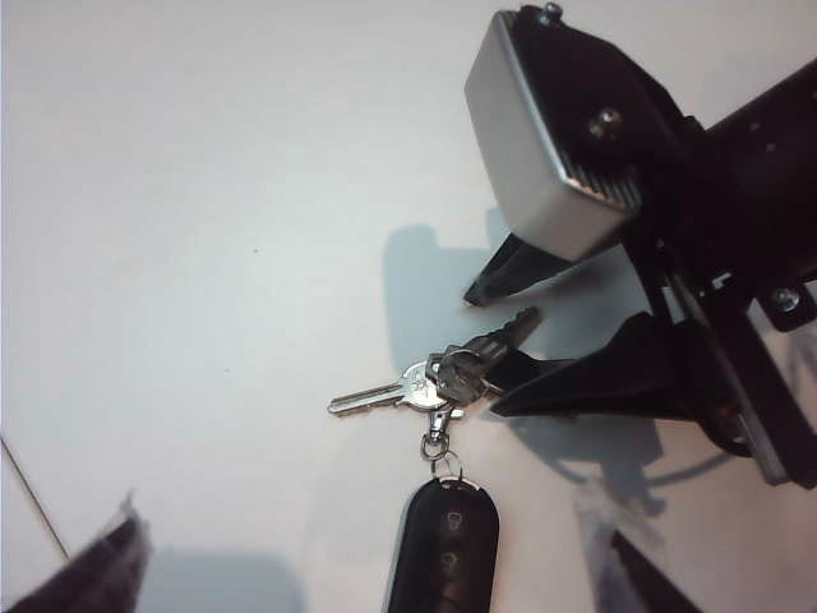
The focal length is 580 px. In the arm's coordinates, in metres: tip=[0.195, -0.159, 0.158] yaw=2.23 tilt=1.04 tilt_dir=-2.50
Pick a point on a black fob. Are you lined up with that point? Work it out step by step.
Black fob: pixel (441, 556)
Spot straight below the gripper: (374, 600)
Offset right in the image ≈ 0.023 m
Offset up in the image ≈ 0.014 m
Image right, in the arm's axes = (cos(yaw), sin(yaw)) = (cos(2.23), sin(2.23)) = (-0.612, 0.790)
Image up, in the arm's axes = (-sin(yaw), cos(yaw)) = (-0.790, -0.612)
Move = offset right · image right + offset up · image up = 0.023 · (-0.612, 0.790) + 0.014 · (-0.790, -0.612) = (-0.025, 0.010) m
New position = tip + move = (0.195, -0.159) + (-0.025, 0.010) = (0.170, -0.149) m
Distance to move = √((-0.025)² + 0.010²) = 0.027 m
Lined up (within 0.02 m)? 0.027 ≥ 0.02, so no
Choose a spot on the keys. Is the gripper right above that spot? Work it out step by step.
Keys: pixel (441, 376)
Spot straight below the gripper: (374, 600)
Offset right in the image ≈ 0.024 m
Offset up in the image ≈ 0.084 m
Image right, in the arm's axes = (cos(yaw), sin(yaw)) = (cos(2.23), sin(2.23)) = (-0.612, 0.790)
Image up, in the arm's axes = (-sin(yaw), cos(yaw)) = (-0.790, -0.612)
Move = offset right · image right + offset up · image up = 0.024 · (-0.612, 0.790) + 0.084 · (-0.790, -0.612) = (-0.081, -0.032) m
New position = tip + move = (0.195, -0.159) + (-0.081, -0.032) = (0.114, -0.191) m
Distance to move = √((-0.081)² + (-0.032)²) = 0.087 m
Lined up (within 0.02 m)? 0.087 ≥ 0.02, so no
